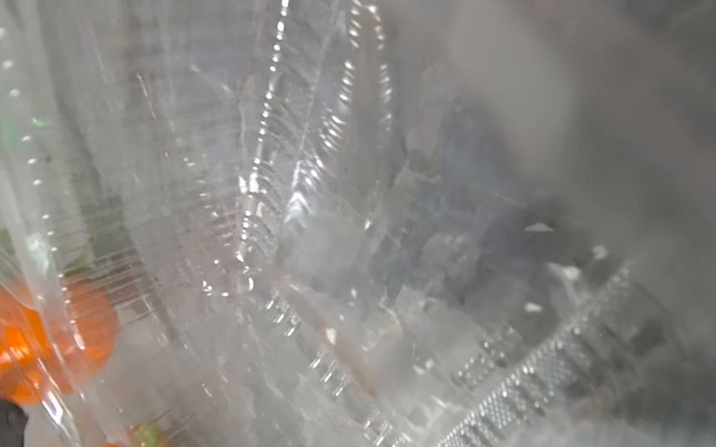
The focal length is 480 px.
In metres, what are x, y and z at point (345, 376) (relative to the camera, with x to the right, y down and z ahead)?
(-0.003, 0.047, 0.165)

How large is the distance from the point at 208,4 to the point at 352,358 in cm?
10.3

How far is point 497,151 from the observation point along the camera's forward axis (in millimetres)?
88

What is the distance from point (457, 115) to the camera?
0.09m

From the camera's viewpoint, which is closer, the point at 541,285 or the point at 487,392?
the point at 541,285

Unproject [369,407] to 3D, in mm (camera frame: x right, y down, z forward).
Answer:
(5, 56, 163)

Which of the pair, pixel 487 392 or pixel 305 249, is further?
pixel 305 249

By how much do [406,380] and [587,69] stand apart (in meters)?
0.10

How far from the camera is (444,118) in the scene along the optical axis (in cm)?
9.4

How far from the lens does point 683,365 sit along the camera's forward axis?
3.03 inches

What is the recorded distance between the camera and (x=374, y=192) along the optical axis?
11.8 centimetres

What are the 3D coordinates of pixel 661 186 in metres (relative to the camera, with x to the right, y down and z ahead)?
(0.047, -0.005, 0.068)

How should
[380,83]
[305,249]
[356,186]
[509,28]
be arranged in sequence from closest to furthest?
[509,28] → [380,83] → [356,186] → [305,249]

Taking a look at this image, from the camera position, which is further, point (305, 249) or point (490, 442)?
point (305, 249)

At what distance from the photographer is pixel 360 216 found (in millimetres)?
126

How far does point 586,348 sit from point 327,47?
0.08 m

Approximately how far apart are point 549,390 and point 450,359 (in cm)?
2.8

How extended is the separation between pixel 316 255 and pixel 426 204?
5.1cm

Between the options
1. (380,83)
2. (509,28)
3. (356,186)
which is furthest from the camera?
(356,186)

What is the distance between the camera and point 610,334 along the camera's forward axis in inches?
3.36

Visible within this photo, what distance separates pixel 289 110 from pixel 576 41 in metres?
0.08

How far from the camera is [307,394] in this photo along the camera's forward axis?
0.19 meters

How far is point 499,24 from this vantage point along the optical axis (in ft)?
0.25
